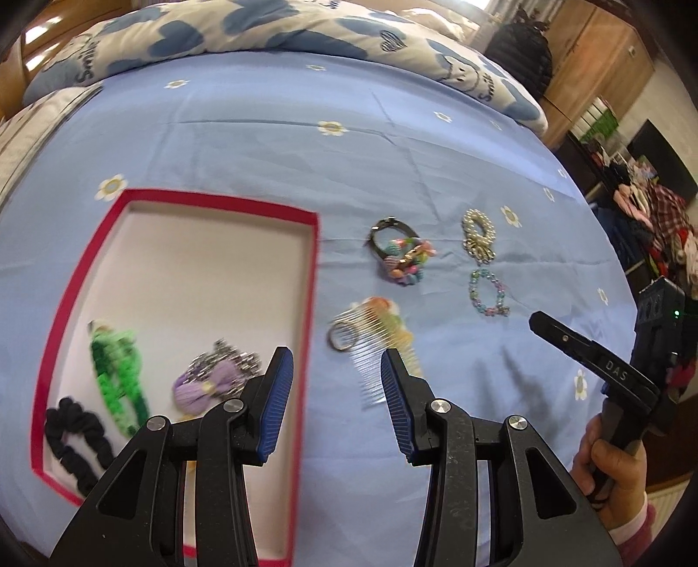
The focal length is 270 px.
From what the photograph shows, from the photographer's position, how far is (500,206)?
0.388m

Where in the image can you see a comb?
(379, 349)

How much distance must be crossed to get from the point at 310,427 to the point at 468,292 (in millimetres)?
217

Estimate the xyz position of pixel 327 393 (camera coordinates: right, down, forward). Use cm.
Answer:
(-0.7, 7.9, 18.9)

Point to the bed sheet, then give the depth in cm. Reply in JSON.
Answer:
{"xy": [271, 130], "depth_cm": 32.4}

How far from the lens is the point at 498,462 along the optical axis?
0.192 feet

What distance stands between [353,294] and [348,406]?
0.321 ft

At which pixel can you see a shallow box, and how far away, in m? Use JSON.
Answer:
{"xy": [314, 279], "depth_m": 0.203}

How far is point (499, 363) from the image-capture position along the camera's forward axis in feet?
0.787

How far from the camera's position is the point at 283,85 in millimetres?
402

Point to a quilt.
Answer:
(261, 31)

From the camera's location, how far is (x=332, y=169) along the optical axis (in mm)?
311

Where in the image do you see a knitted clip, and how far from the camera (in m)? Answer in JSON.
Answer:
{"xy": [116, 374], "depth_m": 0.134}

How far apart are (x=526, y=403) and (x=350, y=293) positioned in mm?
230

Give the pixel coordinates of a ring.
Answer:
(343, 338)

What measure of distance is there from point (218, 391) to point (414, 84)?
0.825 m

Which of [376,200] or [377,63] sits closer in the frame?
[376,200]

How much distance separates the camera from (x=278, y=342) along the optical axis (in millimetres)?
200

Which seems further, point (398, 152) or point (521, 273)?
point (398, 152)

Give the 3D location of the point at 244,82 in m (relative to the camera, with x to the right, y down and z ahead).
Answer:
(-0.177, -0.393, 0.385)

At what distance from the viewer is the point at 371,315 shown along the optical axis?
226 mm

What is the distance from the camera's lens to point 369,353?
8.36 inches

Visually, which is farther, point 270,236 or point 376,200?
point 376,200
